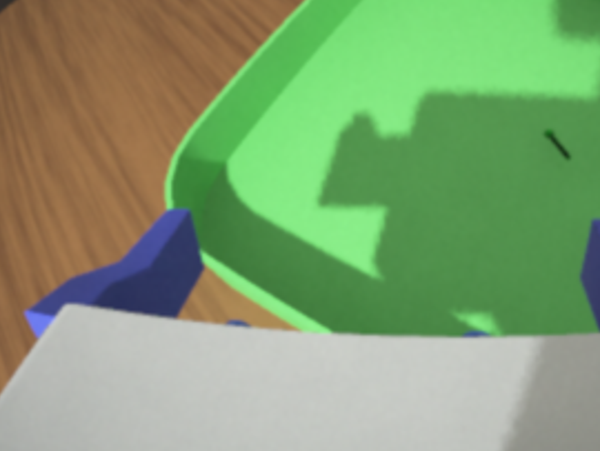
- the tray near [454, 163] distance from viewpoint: 222 millimetres
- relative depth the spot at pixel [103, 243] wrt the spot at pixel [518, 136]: 36 millimetres
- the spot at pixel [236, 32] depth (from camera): 298 millimetres
